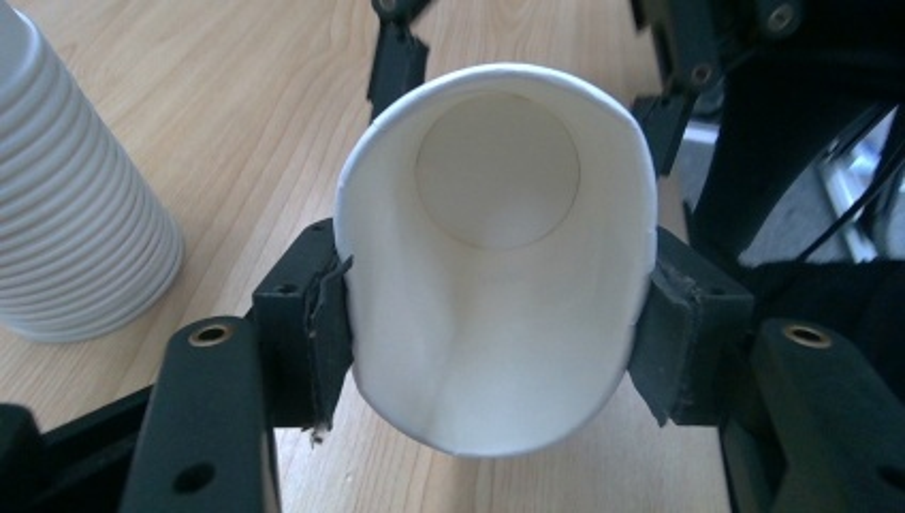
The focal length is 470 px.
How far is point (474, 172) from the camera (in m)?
0.13
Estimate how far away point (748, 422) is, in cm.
7.2
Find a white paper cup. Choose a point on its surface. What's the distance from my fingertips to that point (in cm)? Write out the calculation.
Where the fingertips would meet: pixel (492, 287), depth ~ 11.4 cm
White paper cup: pixel (498, 197), depth ~ 13.2 cm
Ahead = object depth - fingertip depth = 13.2 - 11.4 = 1.8 cm
Right of the fingertips ~ 0.3 cm
Down from the fingertips ~ -2.4 cm
Distance = sqrt(ahead**2 + right**2 + down**2) = sqrt(1.8**2 + 0.3**2 + (-2.4)**2) = 3.0 cm
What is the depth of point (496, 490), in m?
0.16
